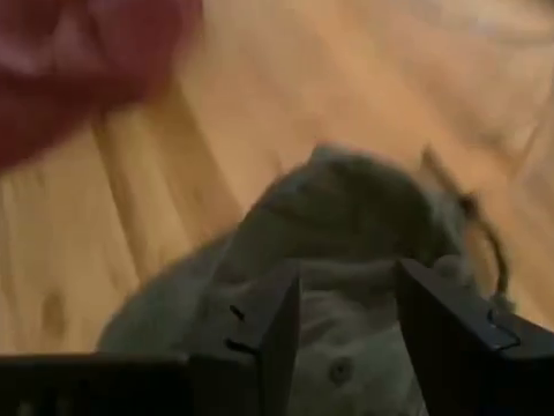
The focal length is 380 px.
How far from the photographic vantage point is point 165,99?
34.3 cm

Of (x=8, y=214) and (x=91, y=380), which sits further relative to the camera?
(x=8, y=214)

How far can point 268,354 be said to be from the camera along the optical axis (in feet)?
0.21

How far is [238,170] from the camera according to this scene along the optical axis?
0.30m

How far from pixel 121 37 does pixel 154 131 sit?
7.8 cm

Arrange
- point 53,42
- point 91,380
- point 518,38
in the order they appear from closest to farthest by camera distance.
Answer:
point 91,380, point 518,38, point 53,42

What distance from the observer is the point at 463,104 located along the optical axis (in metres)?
0.27

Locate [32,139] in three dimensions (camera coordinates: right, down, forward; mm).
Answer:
(-210, -59, 347)

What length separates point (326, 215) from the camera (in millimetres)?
210

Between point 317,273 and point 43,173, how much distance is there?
0.878 ft

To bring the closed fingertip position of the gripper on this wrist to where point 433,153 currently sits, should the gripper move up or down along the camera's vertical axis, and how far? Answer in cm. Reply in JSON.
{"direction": "up", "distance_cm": 5.9}

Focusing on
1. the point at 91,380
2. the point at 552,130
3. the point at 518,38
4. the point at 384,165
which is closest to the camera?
the point at 91,380

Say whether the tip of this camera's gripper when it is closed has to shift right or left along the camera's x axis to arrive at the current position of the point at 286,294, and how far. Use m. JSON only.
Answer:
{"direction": "left", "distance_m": 0.020}

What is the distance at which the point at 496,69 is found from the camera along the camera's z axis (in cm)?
27.5

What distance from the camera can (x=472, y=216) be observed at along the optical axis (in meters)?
0.24

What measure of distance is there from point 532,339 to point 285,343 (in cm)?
4.7

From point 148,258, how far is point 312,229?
5.45 inches

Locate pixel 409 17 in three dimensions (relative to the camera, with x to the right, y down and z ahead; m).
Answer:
(0.115, -0.165, 0.314)

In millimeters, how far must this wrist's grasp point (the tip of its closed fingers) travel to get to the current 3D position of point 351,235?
104

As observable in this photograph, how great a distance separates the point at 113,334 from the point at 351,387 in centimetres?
16.5

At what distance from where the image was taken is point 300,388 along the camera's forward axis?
0.592 ft

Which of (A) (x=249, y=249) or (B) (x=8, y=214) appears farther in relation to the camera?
(B) (x=8, y=214)

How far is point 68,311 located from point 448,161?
295 millimetres

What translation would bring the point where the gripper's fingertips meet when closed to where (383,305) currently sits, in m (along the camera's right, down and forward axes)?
(0.036, 0.034, 0.091)

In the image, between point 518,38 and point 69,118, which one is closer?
point 518,38

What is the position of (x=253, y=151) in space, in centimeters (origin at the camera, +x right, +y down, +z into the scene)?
(-1.8, -4.4, 30.0)

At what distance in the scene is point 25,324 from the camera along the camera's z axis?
0.954 feet
